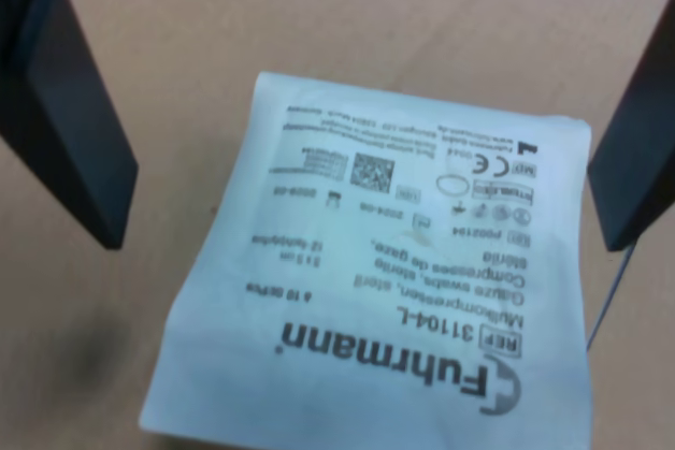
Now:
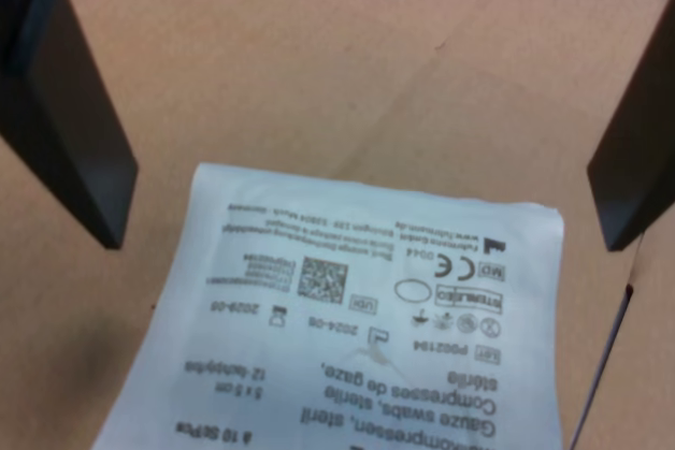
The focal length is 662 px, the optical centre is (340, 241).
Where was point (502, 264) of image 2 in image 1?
[534, 164]
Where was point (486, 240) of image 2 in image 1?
[520, 143]
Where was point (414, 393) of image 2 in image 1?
[452, 270]
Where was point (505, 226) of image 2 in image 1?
[538, 132]
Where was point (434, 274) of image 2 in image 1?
[472, 171]
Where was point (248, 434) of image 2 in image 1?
[309, 294]
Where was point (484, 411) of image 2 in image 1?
[514, 285]
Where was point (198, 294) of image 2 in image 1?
[262, 182]
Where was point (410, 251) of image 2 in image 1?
[450, 151]
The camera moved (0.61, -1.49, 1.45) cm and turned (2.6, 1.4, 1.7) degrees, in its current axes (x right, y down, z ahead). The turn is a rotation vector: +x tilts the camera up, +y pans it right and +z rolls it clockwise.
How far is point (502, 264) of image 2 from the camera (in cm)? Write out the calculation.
Same point in image 1: (534, 164)
Lens distortion: small
With the camera's turn undone = (534, 164) rotated by (-2.6, -1.4, -1.7) degrees = (514, 189)
Disparity in y = 189 - 264 = -75 px
Pixels from centre = 189 - 241 = -52 px
Depth = (focal length * move down - pixels from centre * move ahead) / disparity = (662 * (-1.49) - (-52) * 1.45) / (-75) = (-986.38 - (-75.4)) / (-75) = -910.98 / (-75) = 12.1 cm
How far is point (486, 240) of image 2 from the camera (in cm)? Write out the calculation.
Same point in image 1: (520, 143)
Lens distortion: small
With the camera's turn undone = (520, 143) rotated by (-2.6, -1.4, -1.7) degrees = (499, 169)
Disparity in y = 169 - 240 = -71 px
Pixels from centre = 169 - 241 = -72 px
Depth = (focal length * move down - pixels from centre * move ahead) / disparity = (662 * (-1.49) - (-72) * 1.45) / (-71) = (-986.38 - (-104.4)) / (-71) = -881.98 / (-71) = 12.4 cm
